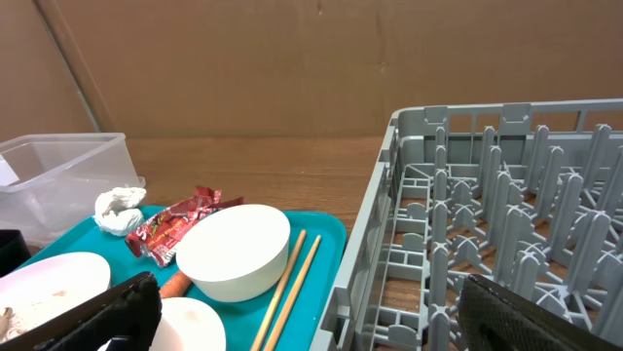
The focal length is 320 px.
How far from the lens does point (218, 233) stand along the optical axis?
35.9 centimetres

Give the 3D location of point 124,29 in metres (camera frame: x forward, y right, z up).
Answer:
(0.725, -0.428, 0.334)

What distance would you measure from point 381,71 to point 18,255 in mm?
617

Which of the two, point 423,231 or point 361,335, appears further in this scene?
point 423,231

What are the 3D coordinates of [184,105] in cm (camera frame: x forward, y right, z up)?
(77.1, -30.4, 16.7)

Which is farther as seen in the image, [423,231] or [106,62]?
[106,62]

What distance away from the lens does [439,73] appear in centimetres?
53.7

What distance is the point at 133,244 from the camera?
14.77 inches

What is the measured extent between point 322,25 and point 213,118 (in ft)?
1.127

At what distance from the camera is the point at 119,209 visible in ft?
1.539

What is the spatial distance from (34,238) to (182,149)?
1.093 feet

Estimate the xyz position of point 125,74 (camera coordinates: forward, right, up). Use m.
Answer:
(0.789, -0.462, 0.250)

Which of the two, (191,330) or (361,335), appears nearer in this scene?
(361,335)

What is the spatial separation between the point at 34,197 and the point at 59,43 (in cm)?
60.9

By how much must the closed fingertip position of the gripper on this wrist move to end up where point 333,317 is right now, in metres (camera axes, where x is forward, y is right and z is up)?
(0.089, 0.014, -0.048)

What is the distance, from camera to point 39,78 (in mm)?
786

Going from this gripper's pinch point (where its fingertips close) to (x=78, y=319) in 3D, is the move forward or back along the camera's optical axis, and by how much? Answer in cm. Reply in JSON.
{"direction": "back", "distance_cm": 3.0}

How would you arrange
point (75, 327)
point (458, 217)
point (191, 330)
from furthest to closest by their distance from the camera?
point (458, 217) → point (191, 330) → point (75, 327)

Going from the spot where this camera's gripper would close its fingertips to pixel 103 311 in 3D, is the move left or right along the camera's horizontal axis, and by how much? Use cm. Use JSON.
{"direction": "left", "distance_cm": 4.6}

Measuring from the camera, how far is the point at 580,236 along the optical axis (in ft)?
0.751

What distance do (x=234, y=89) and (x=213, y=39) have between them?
4.21 inches

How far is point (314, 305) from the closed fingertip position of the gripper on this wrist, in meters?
0.222

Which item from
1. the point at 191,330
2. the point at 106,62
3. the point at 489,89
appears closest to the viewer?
the point at 191,330

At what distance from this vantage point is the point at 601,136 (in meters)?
0.327

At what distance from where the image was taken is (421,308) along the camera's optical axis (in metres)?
0.271

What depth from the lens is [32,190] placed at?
419mm

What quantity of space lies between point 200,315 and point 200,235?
0.110 m
